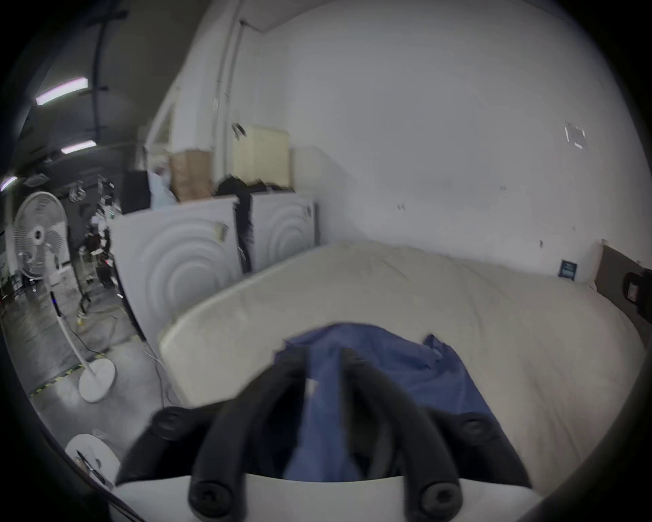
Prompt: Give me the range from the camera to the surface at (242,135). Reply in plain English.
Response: Around 106.4 centimeters.

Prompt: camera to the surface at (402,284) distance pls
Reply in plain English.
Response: Around 63.8 centimeters.

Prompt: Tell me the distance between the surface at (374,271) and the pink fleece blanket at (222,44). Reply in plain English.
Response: I don't see a pink fleece blanket.

